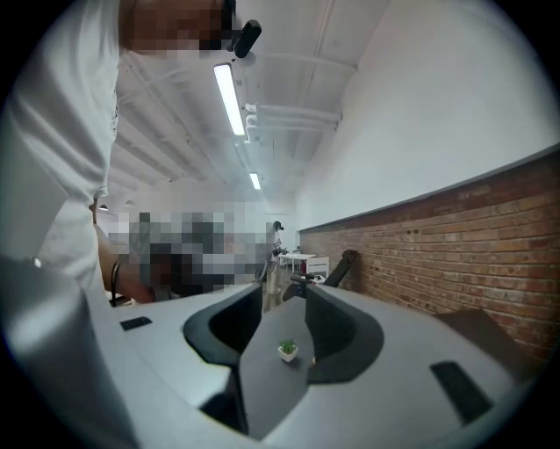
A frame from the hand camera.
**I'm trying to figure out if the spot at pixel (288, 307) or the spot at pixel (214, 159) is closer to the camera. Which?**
The spot at pixel (288, 307).

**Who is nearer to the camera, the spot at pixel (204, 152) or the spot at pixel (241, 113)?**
The spot at pixel (241, 113).

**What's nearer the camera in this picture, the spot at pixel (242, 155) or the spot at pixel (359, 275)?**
The spot at pixel (359, 275).

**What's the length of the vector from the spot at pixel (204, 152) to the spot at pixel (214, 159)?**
0.43 m.

